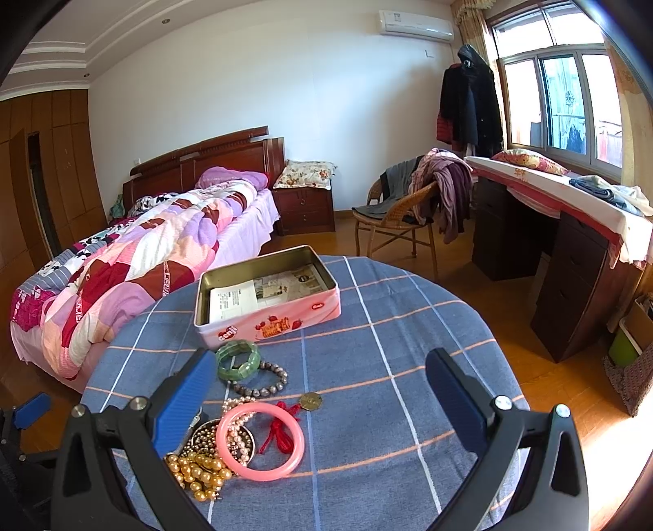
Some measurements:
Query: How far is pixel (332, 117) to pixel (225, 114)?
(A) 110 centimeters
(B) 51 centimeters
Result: A
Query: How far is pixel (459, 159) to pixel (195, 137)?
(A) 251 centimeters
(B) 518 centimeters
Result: A
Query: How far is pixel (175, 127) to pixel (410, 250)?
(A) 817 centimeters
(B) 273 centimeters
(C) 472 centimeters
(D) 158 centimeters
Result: B
